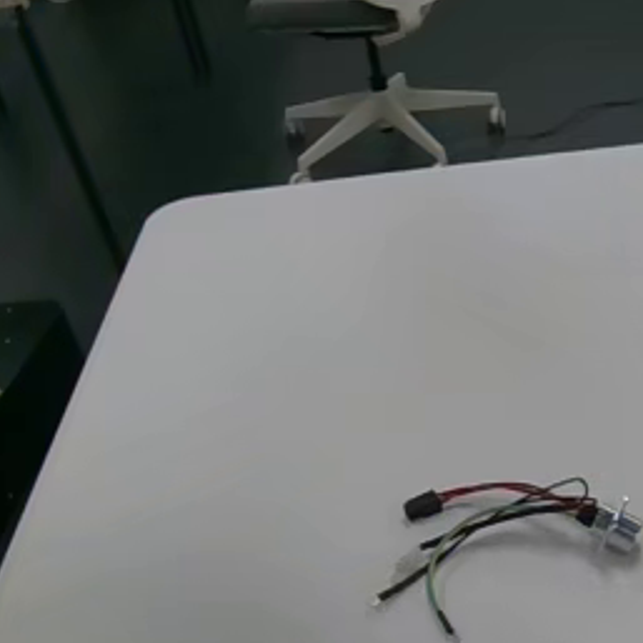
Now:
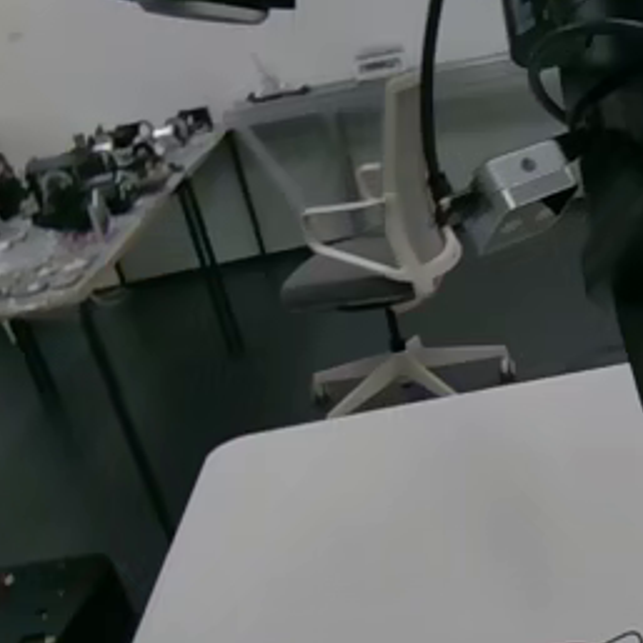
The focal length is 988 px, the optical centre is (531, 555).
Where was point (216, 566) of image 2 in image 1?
[148, 354]
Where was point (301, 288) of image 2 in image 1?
[271, 7]
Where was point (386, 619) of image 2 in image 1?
[324, 432]
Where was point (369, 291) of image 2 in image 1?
[347, 17]
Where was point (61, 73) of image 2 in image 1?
out of view
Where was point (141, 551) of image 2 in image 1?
[95, 298]
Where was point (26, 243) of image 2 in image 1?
out of view
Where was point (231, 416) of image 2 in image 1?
[195, 150]
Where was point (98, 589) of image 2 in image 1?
[47, 340]
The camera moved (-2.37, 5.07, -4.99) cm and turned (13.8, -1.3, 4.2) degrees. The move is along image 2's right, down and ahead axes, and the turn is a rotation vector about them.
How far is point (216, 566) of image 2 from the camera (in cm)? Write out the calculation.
Same point in image 1: (148, 354)
Lens distortion: small
With the camera's turn undone = (148, 354) rotated by (-13.8, 1.3, -4.2) degrees = (175, 622)
Disparity in y = 622 - 566 = 56 px
Pixels from centre = 622 - 555 = 67 px
Depth = (focal length * move down - pixels from centre * move ahead) / disparity = (988 * 5.07 - 67 * (-4.99)) / 56 = (5009.16 - (-334.33)) / 56 = 5343.49 / 56 = 95.4 cm
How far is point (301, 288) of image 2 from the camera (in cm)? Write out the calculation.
Same point in image 1: (271, 7)
Lens distortion: too large to triangulate
Estimated depth: about 276.5 cm
